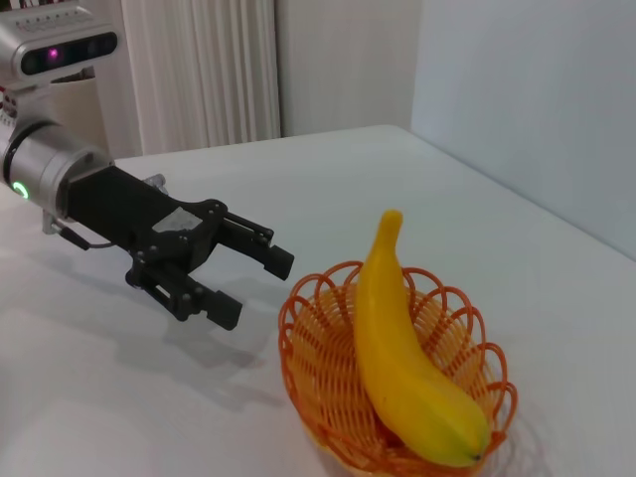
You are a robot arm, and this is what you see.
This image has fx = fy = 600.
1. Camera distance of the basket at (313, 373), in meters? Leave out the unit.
0.377
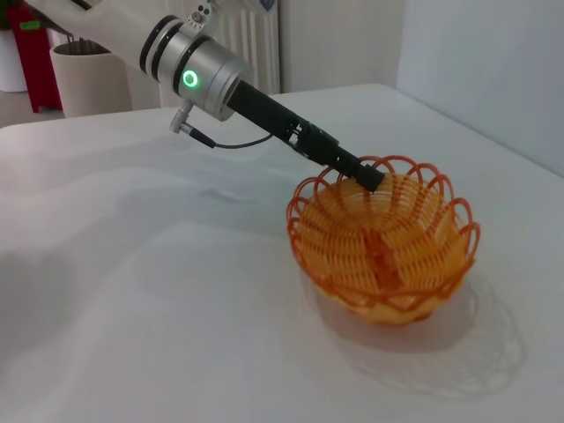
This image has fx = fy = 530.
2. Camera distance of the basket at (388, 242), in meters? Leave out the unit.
0.436
